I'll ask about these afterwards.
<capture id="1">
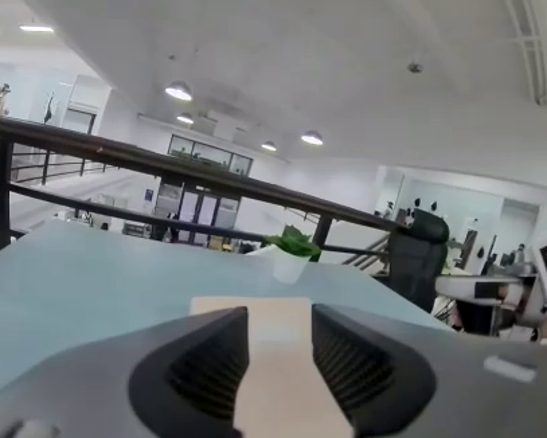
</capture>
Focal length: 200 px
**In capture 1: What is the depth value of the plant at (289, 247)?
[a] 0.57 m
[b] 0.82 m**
[a]

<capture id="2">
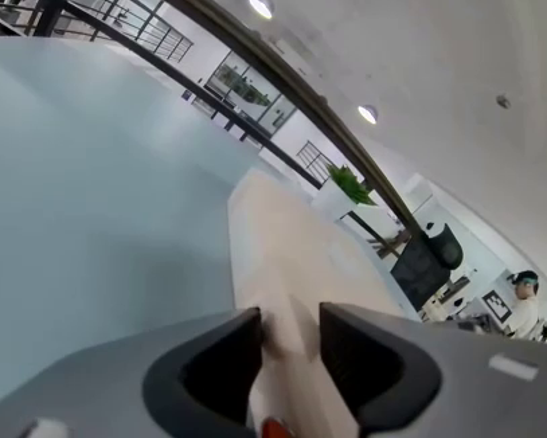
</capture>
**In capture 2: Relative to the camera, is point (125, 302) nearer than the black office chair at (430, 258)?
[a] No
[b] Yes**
[b]

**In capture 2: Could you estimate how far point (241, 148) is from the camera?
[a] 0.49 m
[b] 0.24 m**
[a]

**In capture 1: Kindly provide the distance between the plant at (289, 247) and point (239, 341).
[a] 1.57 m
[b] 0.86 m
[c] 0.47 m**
[c]

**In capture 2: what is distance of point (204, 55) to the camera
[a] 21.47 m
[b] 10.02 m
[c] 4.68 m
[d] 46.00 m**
[c]

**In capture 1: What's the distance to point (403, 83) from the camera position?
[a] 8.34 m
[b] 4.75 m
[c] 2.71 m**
[c]

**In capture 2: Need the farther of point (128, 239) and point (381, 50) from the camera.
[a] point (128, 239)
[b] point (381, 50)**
[b]

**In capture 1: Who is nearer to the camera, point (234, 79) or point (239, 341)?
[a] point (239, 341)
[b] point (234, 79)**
[a]

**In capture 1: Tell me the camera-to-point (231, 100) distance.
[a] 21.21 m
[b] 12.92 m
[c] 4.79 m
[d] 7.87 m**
[c]

